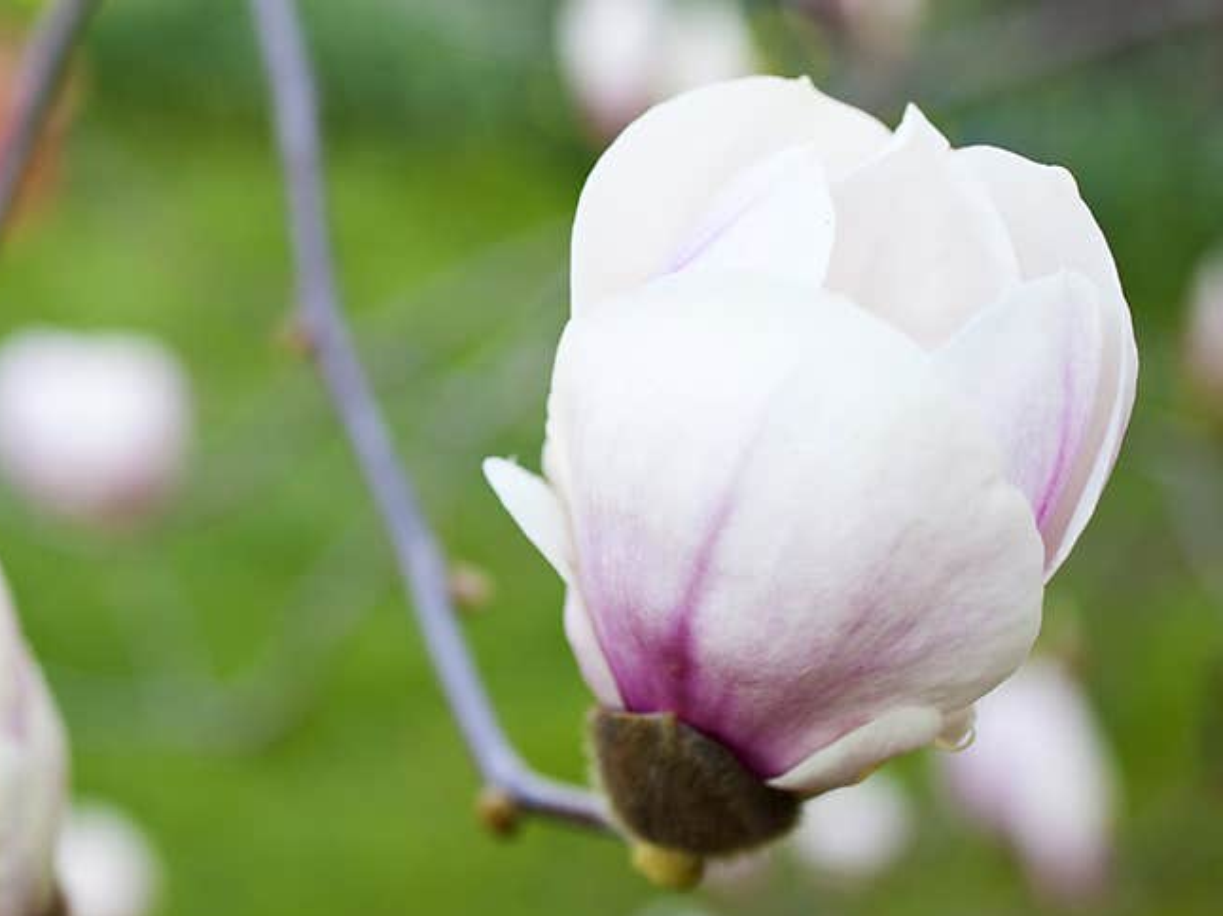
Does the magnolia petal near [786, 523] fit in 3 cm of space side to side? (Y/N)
N
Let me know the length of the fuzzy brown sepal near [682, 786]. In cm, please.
About 2.5 cm
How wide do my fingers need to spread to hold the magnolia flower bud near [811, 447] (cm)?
About 5.9 cm
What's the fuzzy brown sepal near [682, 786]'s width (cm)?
About 1.4 cm
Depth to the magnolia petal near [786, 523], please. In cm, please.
About 33.2 cm
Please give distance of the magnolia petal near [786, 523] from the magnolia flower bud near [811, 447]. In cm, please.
About 1.0 cm
